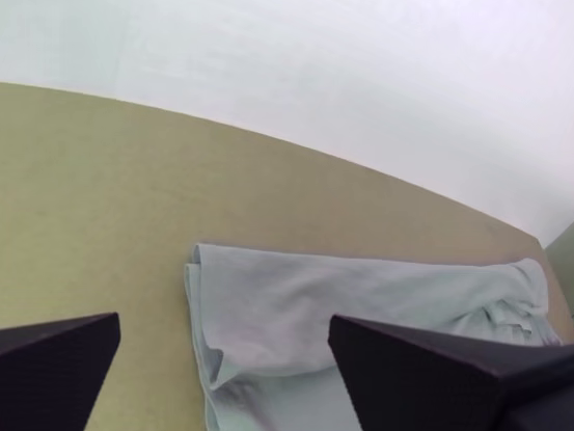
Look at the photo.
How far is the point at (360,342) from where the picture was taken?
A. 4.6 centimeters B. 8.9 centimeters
B
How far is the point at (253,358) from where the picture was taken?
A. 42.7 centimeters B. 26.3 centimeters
B
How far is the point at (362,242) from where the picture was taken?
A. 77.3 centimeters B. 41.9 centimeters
B
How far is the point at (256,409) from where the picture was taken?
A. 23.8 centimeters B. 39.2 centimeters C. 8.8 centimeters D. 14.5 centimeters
A
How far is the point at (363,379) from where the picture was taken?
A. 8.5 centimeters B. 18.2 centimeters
A
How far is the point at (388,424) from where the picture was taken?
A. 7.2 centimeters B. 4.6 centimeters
A
